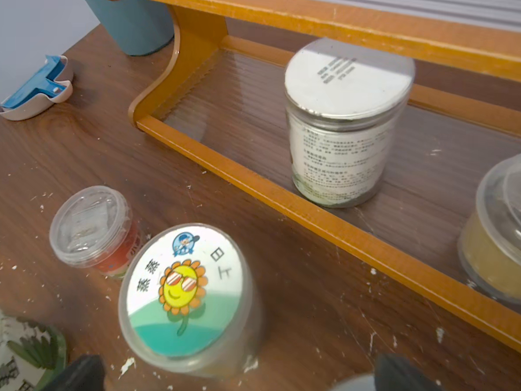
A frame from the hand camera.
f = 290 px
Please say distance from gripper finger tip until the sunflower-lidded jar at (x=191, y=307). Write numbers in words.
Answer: Eight centimetres.
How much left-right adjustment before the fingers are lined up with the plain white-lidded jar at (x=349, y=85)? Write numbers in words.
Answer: Right: eight centimetres.
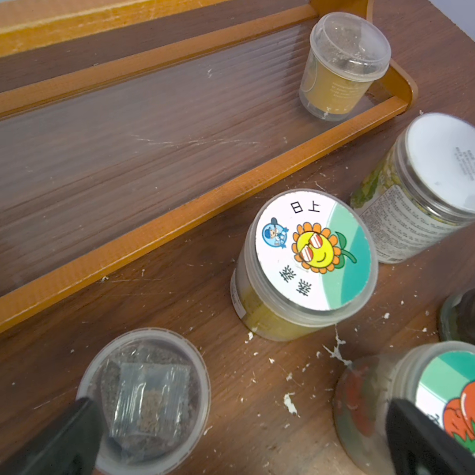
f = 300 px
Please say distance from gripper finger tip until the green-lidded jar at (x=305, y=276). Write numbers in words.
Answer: Nine centimetres.
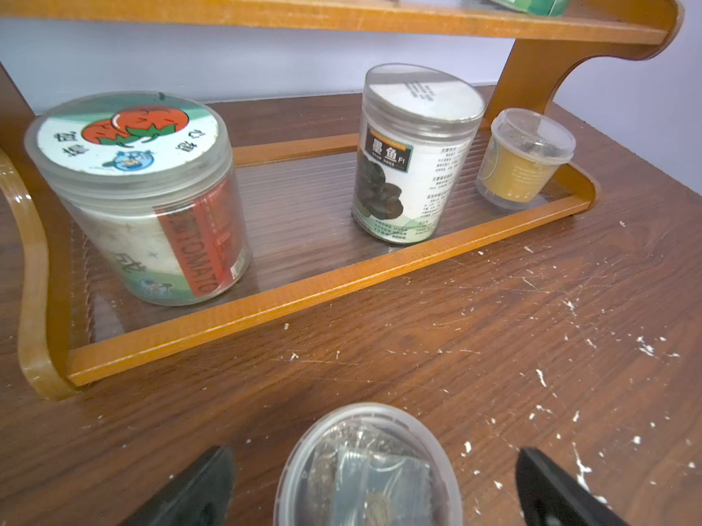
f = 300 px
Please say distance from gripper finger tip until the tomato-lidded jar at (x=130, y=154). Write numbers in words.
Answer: Sixteen centimetres.
